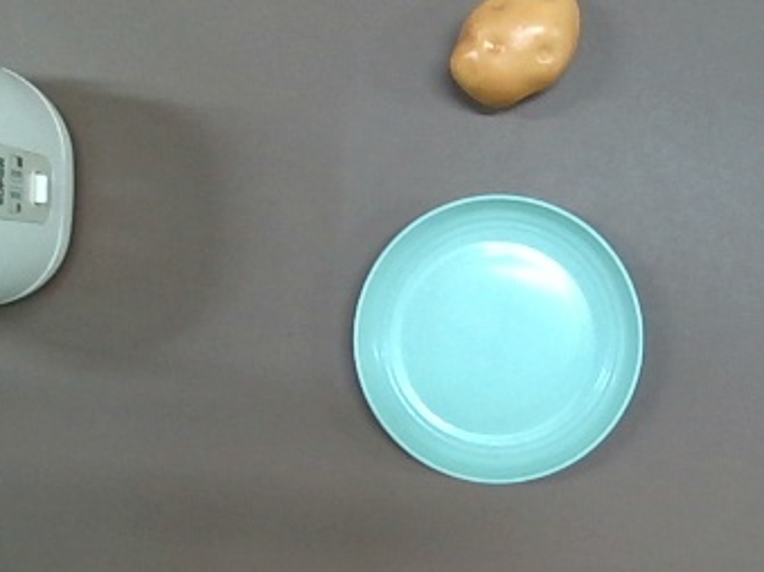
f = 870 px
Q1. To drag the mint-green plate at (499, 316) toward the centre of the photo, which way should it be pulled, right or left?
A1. left

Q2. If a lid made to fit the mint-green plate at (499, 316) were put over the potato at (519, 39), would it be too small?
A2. no

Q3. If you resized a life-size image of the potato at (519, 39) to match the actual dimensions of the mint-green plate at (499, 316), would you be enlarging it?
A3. yes

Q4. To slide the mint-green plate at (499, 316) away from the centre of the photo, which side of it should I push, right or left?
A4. left

